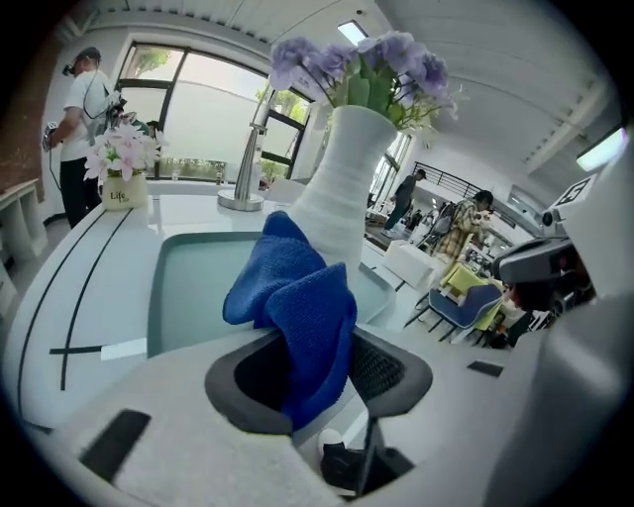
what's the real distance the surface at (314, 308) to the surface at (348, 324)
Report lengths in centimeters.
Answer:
about 2.4 cm
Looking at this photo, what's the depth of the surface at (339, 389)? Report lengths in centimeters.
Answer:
about 7.0 cm
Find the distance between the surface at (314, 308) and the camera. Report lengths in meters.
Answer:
about 0.077 m
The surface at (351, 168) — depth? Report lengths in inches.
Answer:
about 4.1 in
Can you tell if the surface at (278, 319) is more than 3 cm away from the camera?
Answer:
yep
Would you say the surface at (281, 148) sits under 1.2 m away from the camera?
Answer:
nope
